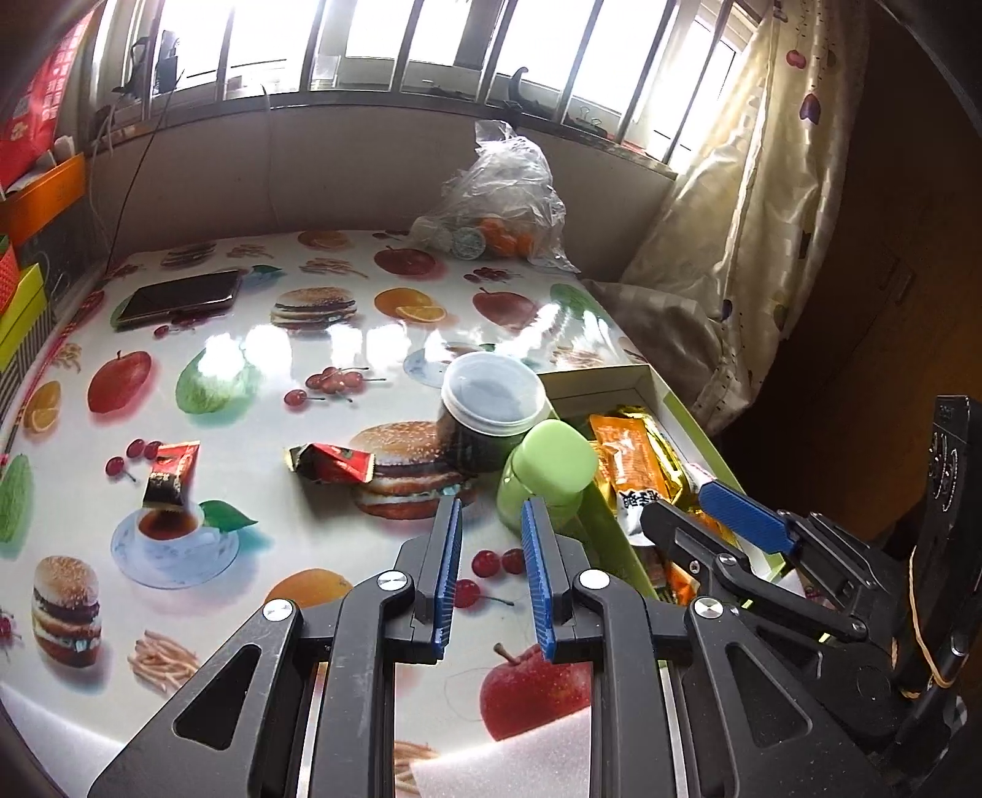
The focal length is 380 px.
<question>What's the distance to the box at [584, 391] from the camera position?</question>
<answer>13.8 inches</answer>
<question>Let's figure out how wide the red wrapper at [315, 461] is.</question>
<answer>1.0 inches</answer>
<question>Give the depth of the red wrapper at [315, 461] relative to the camera.</question>
<answer>8.9 inches</answer>
<question>How far into the scene is the dark phone at [206, 292], counting from the camera?</question>
<answer>12.6 inches</answer>
